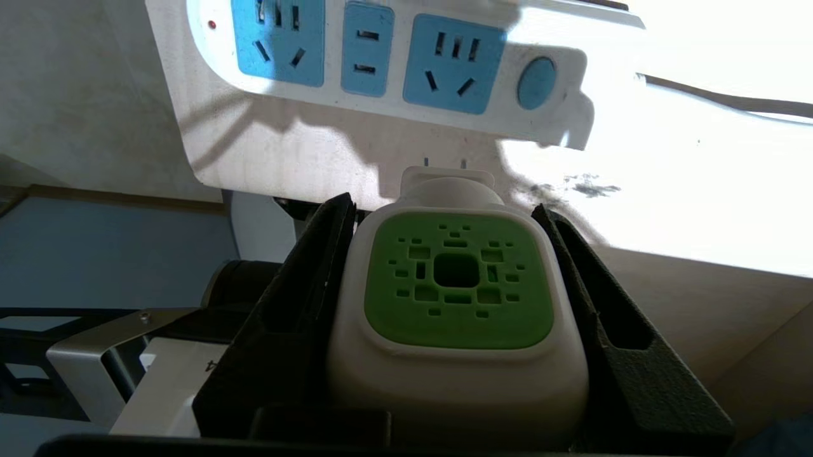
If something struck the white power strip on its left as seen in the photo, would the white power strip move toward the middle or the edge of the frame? the edge
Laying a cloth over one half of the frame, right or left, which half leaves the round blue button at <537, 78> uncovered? left
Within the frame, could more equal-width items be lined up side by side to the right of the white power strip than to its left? no
